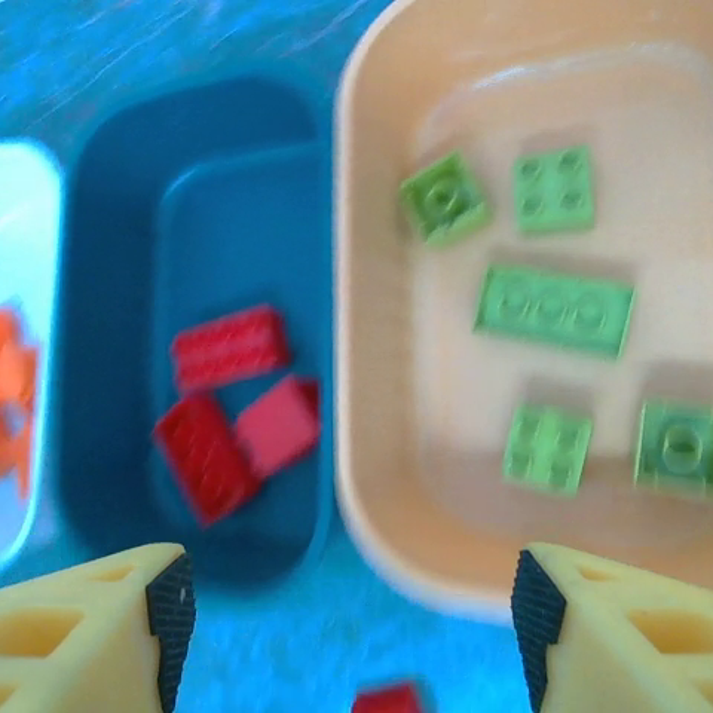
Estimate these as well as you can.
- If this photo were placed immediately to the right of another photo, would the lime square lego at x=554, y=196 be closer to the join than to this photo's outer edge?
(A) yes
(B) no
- B
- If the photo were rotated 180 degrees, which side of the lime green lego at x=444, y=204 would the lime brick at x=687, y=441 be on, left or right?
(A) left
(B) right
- A
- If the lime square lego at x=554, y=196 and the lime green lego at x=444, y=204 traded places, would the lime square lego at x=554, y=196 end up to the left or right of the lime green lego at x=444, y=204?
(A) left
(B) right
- A
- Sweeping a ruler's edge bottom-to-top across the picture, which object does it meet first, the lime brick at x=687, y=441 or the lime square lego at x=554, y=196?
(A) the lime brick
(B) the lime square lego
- A
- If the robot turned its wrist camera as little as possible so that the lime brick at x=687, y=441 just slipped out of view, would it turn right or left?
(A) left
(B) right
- A
